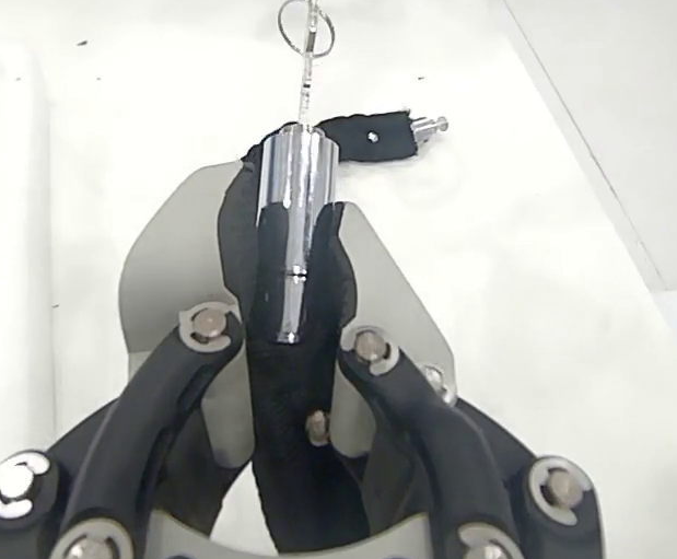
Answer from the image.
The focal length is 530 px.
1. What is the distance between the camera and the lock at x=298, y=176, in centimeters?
12.2
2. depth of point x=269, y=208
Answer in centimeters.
12.0
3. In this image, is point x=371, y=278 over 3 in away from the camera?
Yes
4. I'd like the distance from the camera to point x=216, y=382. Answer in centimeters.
8.9
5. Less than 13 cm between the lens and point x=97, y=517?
Yes
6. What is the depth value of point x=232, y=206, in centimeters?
11.4
